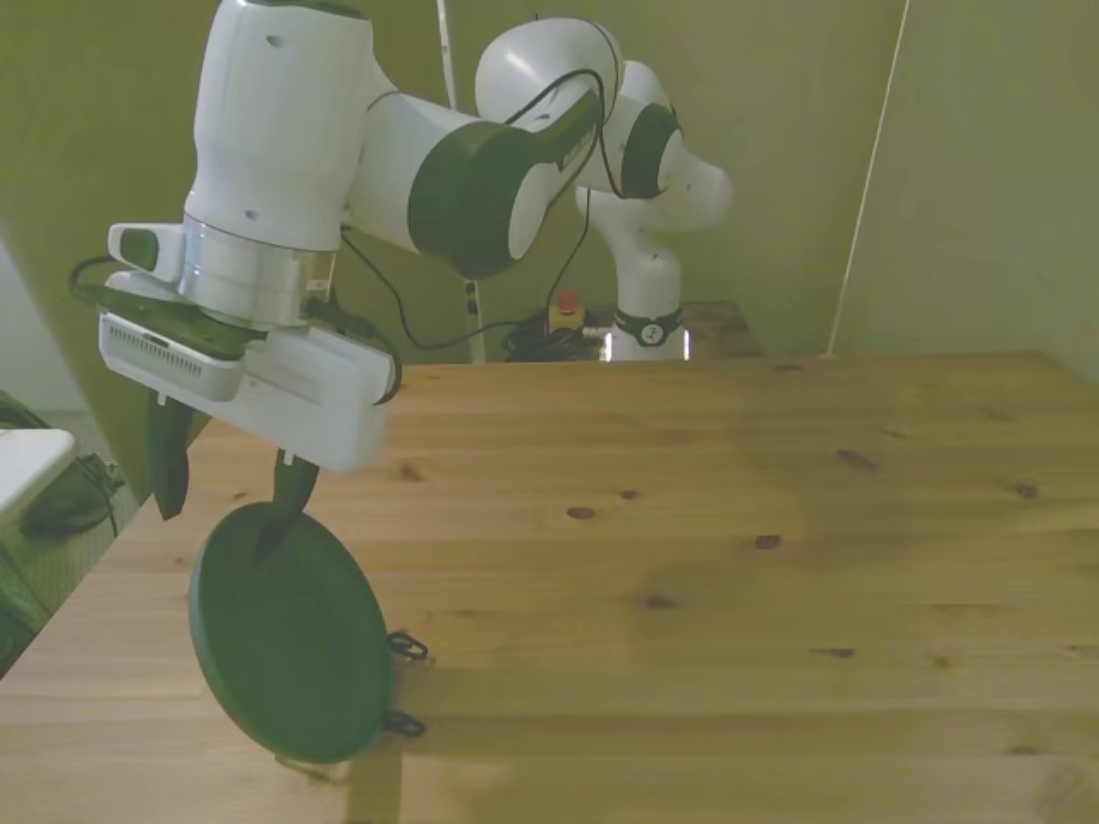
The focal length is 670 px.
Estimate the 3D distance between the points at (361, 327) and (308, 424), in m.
0.07
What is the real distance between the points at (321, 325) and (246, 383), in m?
0.06
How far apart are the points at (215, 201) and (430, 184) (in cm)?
11.7
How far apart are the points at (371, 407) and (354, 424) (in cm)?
1.6
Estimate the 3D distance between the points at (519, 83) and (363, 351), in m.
0.30
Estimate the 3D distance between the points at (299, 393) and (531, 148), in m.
0.21
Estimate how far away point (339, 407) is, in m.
0.39
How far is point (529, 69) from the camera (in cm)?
55.0
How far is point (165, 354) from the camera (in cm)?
42.3
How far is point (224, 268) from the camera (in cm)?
36.5
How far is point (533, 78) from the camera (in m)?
0.55
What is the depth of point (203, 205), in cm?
35.9
